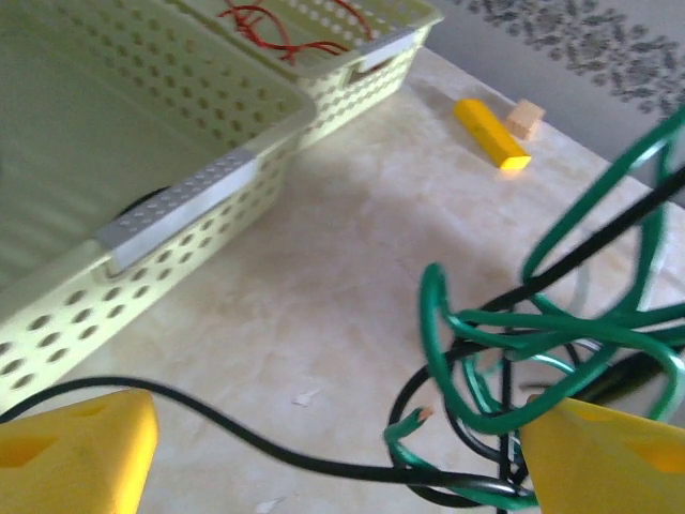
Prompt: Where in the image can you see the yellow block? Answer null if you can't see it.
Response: 489,134

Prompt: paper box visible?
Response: nope

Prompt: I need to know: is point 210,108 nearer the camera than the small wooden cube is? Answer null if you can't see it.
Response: yep

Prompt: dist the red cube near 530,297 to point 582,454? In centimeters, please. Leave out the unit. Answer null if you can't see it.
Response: null

